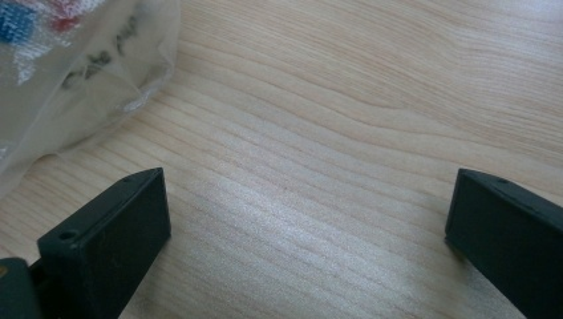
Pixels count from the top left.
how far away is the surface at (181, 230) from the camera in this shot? 98 mm
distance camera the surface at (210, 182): 105 mm
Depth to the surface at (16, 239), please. 97 mm
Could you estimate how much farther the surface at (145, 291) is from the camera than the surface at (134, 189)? 21 mm
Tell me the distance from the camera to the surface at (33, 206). 102 mm
